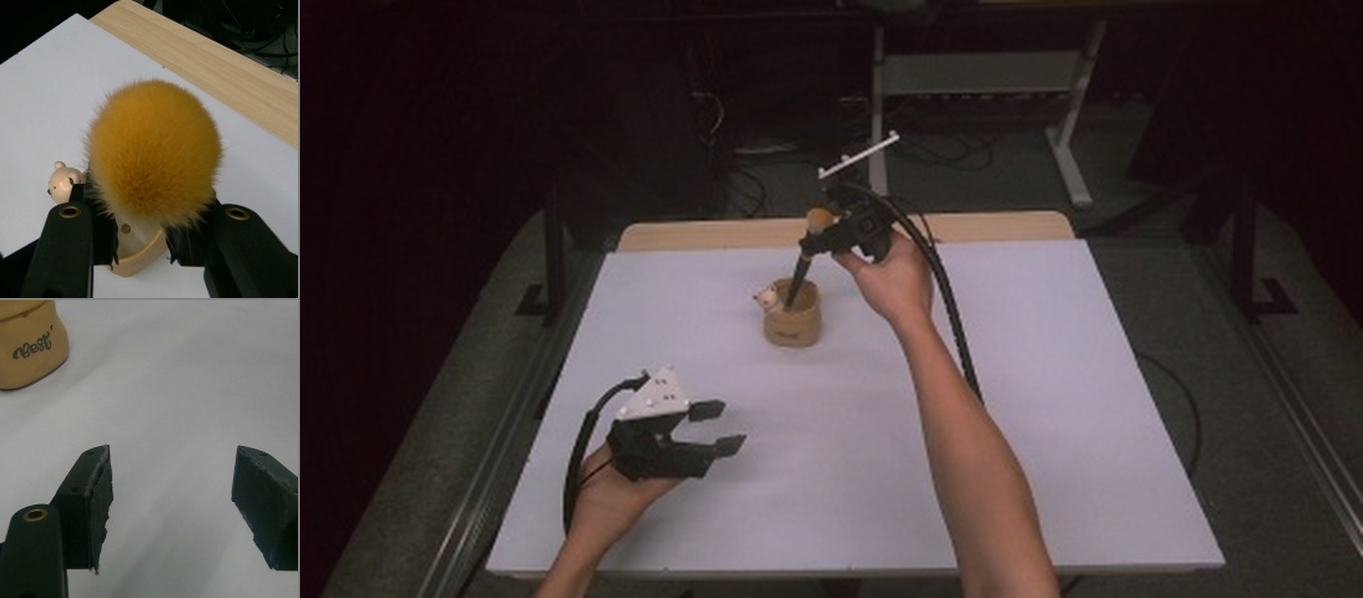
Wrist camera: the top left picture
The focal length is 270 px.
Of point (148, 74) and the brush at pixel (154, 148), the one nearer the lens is the brush at pixel (154, 148).
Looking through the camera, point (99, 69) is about 37.3 centimeters away.
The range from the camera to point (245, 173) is 28.3 centimeters.
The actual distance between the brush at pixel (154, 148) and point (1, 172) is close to 29.7 centimeters.
